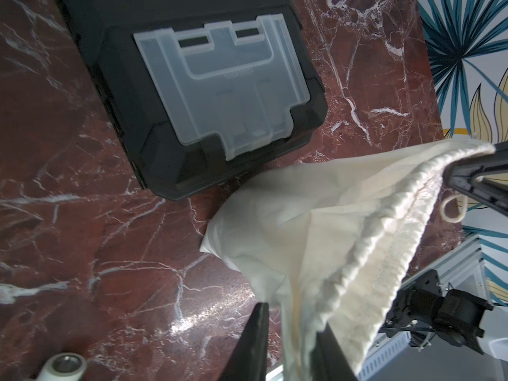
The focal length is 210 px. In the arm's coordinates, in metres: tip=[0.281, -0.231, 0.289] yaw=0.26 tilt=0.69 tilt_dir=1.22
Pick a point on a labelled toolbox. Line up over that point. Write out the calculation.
Labelled toolbox: at (206, 78)
Going straight down, the gripper lands at: (286, 310)
Offset right in the image ≈ -0.029 m
Offset up in the image ≈ 0.142 m
Image right, in the arm's axes = (cos(yaw), sin(yaw)) = (cos(0.26), sin(0.26)) = (0.966, 0.257)
Image up, in the arm's axes = (-sin(yaw), cos(yaw)) = (-0.257, 0.966)
Move = offset right × image right + offset up × image up = -0.029 × (0.966, 0.257) + 0.142 × (-0.257, 0.966) = (-0.065, 0.130) m
New position = tip + move = (0.281, -0.231) + (-0.065, 0.130) = (0.216, -0.101) m
Distance to move = √((-0.065)² + 0.130²) = 0.145 m
Lined up to begin with (within 0.02 m)? 0.145 ≥ 0.02, so no
